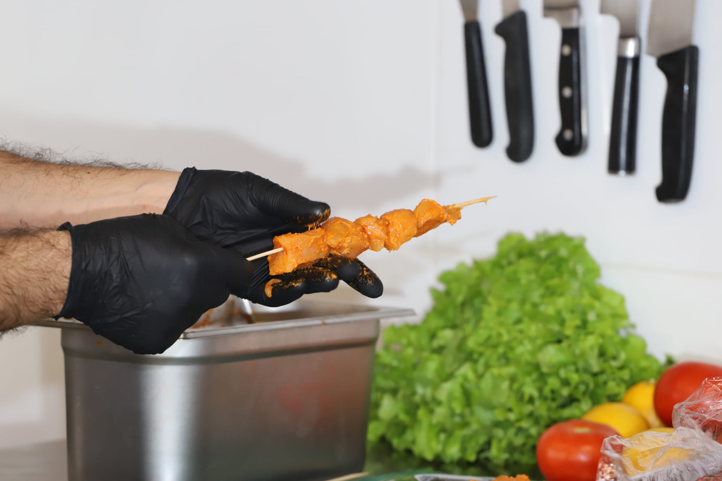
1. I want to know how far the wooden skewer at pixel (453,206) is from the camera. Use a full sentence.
Looking through the camera, the wooden skewer at pixel (453,206) is about 99.3 centimeters away.
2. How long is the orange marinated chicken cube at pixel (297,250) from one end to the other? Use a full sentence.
At full length, the orange marinated chicken cube at pixel (297,250) measures close to 5.3 centimeters.
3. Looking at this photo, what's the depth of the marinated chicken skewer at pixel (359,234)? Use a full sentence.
The marinated chicken skewer at pixel (359,234) has a depth from the camera of 96.1 centimeters.
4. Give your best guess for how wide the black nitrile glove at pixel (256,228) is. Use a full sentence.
The estimated width of the black nitrile glove at pixel (256,228) is 10.1 centimeters.
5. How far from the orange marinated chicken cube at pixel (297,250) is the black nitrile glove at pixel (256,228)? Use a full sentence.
Taking depth into account, the black nitrile glove at pixel (256,228) and the orange marinated chicken cube at pixel (297,250) are 8.0 centimeters apart.
